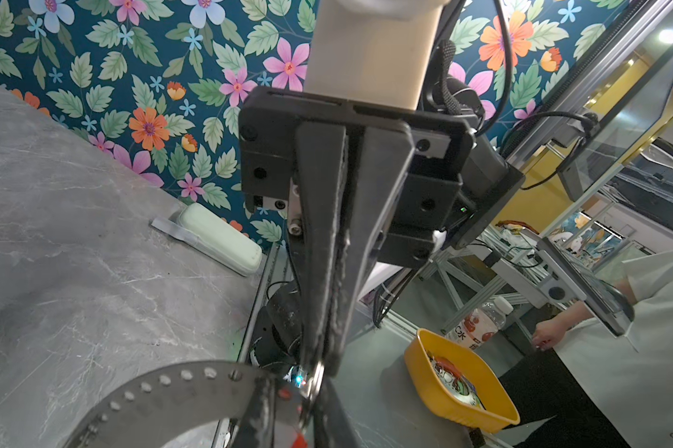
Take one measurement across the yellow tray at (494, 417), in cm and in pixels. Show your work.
Actual size ~ 25.6 cm
Edges: (404, 359), (518, 413)
Apparent size = sqrt((518 - 404)**2 + (413 - 359)**2) = 126 px
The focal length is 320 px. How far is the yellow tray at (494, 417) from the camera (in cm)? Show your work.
Depth = focal length * actual size / apparent size = 320 * 25.6 / 126 = 65.0 cm
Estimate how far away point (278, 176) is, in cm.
15.5
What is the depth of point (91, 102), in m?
0.677
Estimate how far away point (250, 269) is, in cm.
60.8
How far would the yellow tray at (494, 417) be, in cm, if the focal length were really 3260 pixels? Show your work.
Depth = focal length * actual size / apparent size = 3260 * 25.6 / 126 = 662.3 cm
